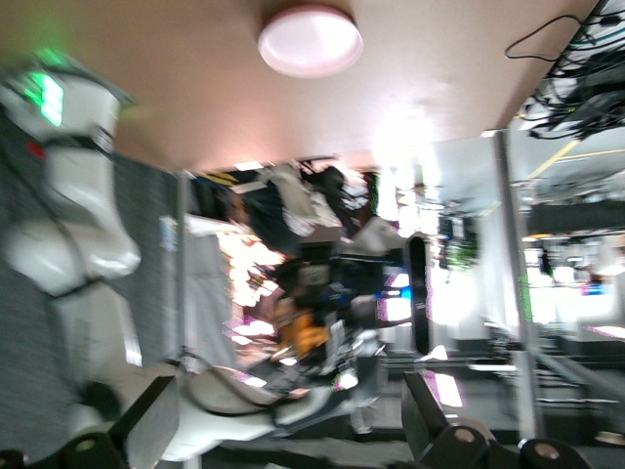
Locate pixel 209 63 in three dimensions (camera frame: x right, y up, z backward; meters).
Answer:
(-0.213, 0.350, -0.754)

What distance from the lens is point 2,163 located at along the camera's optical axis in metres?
0.881

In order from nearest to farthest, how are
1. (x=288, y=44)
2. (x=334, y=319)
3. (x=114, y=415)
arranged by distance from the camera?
(x=334, y=319) → (x=114, y=415) → (x=288, y=44)

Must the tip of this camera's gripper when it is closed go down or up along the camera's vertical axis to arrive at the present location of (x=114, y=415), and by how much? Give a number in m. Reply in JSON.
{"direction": "down", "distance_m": 0.223}

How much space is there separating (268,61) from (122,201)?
80.6cm

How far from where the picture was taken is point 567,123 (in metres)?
1.106

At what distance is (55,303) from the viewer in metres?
0.689

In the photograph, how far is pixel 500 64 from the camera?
2.751 feet

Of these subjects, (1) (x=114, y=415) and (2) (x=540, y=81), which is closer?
(1) (x=114, y=415)

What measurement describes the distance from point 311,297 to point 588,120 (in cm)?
110.3

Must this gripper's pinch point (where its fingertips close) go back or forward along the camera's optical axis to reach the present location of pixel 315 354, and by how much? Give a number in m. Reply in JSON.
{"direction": "forward", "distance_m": 0.221}

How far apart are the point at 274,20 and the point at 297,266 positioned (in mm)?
453

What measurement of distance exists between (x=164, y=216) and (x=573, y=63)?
1390 mm

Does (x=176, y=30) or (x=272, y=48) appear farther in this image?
(x=272, y=48)

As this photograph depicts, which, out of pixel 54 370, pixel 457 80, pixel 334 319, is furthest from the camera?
pixel 54 370

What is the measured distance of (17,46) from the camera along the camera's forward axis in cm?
65.6

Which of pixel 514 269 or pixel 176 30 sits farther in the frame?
pixel 514 269

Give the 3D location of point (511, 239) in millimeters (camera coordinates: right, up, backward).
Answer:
(631, -4, -1215)

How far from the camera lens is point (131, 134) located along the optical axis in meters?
1.073

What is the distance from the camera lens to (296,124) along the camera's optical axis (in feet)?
3.600

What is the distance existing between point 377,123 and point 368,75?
293 mm

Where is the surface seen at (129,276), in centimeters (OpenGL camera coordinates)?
(-62.3, -12.5, -125.9)

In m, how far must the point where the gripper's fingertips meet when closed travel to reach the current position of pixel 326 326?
0.223

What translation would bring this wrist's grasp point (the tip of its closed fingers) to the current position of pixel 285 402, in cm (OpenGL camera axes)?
(-3.1, -16.0, -34.8)

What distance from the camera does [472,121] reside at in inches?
46.15

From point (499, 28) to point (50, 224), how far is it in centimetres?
91.2

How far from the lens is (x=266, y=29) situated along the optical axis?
0.641 meters
